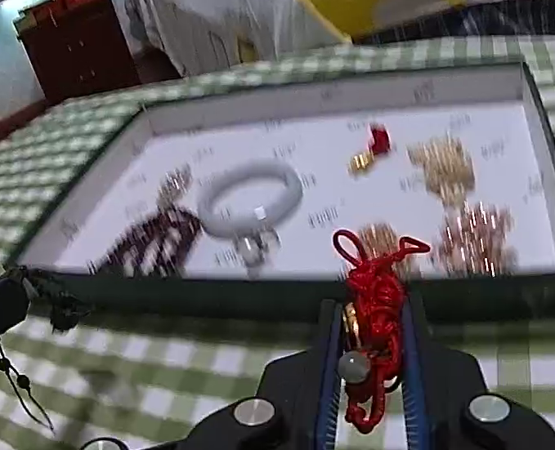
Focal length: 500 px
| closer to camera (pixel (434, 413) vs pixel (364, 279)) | pixel (434, 413) |
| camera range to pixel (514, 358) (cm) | 19 |
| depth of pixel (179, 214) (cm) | 33 |
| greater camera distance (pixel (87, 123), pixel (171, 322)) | pixel (87, 123) |
